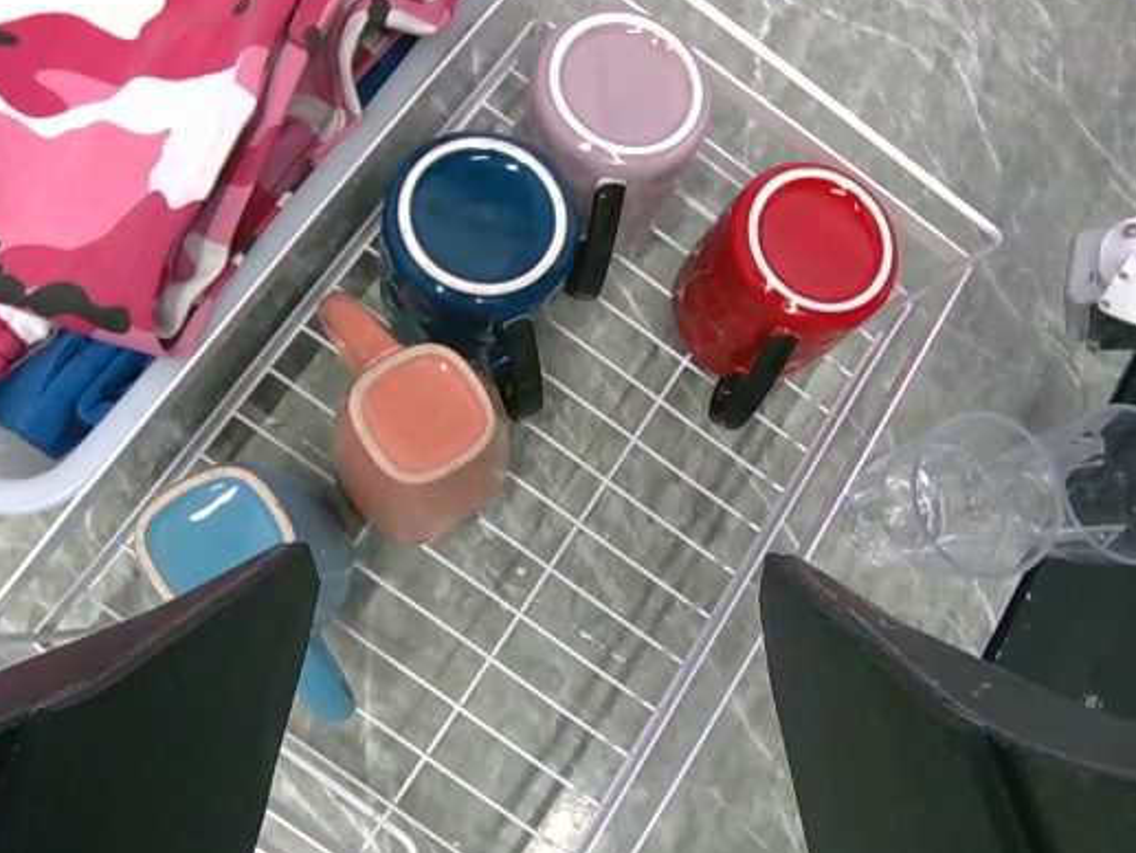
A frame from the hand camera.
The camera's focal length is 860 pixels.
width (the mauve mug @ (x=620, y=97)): 7.8 centimeters
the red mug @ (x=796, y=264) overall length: 11.4 centimeters
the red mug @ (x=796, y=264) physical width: 7.7 centimeters
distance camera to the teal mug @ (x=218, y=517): 30.3 centimeters
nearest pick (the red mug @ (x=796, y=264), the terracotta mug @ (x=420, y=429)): The terracotta mug
